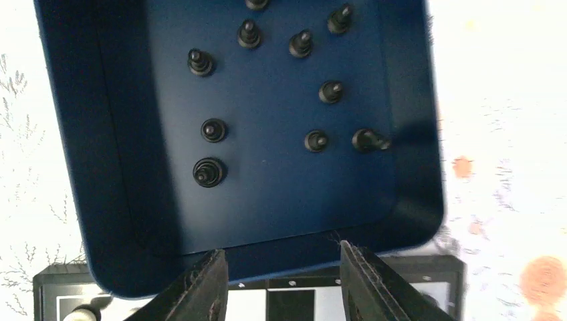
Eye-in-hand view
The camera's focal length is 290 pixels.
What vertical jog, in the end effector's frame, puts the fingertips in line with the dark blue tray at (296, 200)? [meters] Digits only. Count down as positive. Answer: 0.04
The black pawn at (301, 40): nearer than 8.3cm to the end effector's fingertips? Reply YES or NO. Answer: NO.
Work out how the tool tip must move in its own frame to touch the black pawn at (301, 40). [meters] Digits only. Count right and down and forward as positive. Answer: 0.01, -0.06, 0.12
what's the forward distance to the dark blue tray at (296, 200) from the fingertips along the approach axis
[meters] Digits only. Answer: 0.10
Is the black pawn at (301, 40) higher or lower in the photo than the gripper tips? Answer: Higher.
